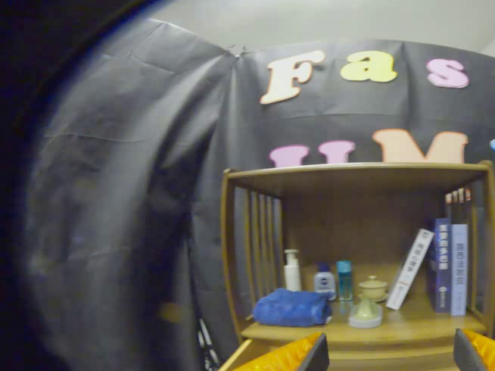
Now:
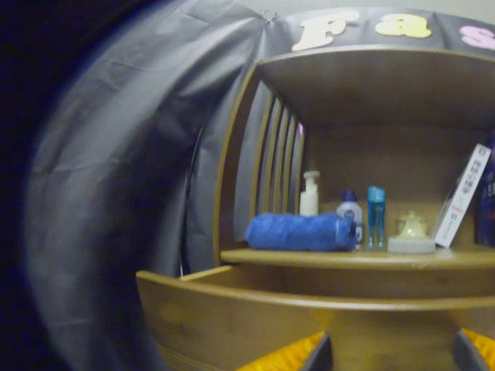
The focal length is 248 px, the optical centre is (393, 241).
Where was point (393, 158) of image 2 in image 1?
[358, 226]
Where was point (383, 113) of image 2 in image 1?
[345, 191]
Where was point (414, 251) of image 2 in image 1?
[367, 327]
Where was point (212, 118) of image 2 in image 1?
[197, 183]
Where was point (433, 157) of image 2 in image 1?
[391, 224]
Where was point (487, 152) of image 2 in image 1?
[430, 235]
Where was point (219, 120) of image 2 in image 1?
[204, 186]
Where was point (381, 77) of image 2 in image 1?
[336, 179]
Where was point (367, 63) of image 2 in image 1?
[320, 174]
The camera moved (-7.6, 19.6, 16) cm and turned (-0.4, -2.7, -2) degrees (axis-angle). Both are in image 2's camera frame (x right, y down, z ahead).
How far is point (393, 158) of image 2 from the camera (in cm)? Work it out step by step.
In image 1: (358, 226)
Lens distortion: too large to triangulate
Depth by eye ~ 64.2 cm
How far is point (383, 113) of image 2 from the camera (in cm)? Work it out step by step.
In image 1: (345, 191)
Lens distortion: too large to triangulate
Depth by eye ~ 55.5 cm
